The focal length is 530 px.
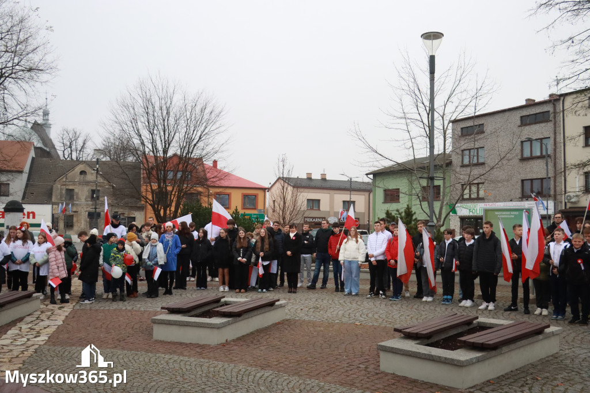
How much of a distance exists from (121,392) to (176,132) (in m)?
30.6

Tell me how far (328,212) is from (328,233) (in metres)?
61.2

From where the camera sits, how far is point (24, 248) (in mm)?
12797

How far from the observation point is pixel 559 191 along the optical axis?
1527 inches

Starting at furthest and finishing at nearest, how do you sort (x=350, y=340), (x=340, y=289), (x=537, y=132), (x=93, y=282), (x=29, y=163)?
(x=29, y=163) > (x=537, y=132) > (x=340, y=289) > (x=93, y=282) > (x=350, y=340)

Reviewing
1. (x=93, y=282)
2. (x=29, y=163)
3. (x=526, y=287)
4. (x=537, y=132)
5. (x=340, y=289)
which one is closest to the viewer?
(x=526, y=287)

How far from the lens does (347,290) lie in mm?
13805

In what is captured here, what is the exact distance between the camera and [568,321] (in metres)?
9.60

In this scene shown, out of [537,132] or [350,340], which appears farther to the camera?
[537,132]

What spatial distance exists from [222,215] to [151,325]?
20.5ft

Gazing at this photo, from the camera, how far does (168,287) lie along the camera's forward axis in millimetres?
13648

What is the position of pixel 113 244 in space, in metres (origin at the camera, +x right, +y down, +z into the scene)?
(-4.40, 1.15, 12.74)

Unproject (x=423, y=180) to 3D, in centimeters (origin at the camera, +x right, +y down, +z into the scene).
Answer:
(956, -122, 3922)

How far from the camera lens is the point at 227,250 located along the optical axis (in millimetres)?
13969

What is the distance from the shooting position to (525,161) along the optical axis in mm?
41438

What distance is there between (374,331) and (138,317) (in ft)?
15.3

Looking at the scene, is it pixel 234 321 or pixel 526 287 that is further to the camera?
pixel 526 287

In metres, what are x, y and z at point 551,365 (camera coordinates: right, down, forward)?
(3.25, 2.14, 6.67)

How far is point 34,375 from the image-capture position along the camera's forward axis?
20.5ft

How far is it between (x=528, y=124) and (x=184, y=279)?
114 ft

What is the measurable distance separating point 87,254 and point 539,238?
986 cm

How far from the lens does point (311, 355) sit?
7.22 metres

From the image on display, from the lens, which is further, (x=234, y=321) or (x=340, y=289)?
(x=340, y=289)
